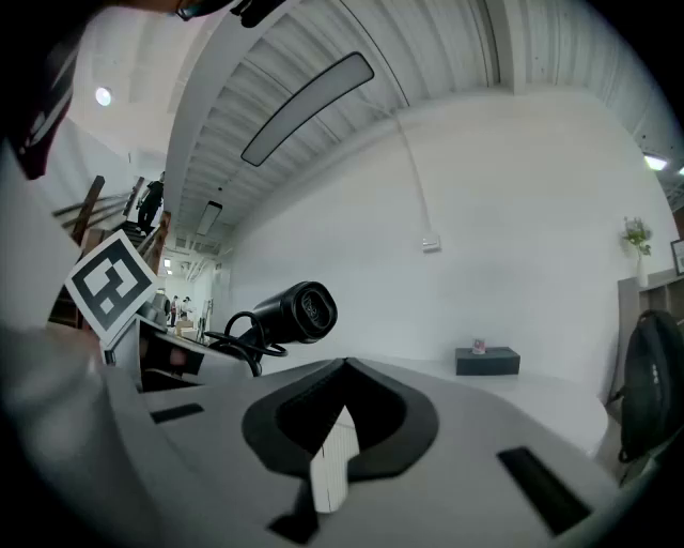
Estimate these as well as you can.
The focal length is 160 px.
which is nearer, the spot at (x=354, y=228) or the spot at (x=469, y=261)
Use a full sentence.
Between the spot at (x=354, y=228) and the spot at (x=469, y=261), the one closer to the camera is the spot at (x=469, y=261).
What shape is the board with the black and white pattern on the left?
It is a square, tilted so that it looks like a diamond.
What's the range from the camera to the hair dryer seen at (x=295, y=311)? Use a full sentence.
The estimated depth of the hair dryer seen at (x=295, y=311) from the camera is 5.9 inches.
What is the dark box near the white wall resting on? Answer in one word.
Table
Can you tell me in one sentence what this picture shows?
A wide-angle view from a gripper shows a bright room with a black hair dryer and its cord, a dark box by a white wall, a backpack on the right and a person on stairs in the background.
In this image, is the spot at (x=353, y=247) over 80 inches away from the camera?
No.
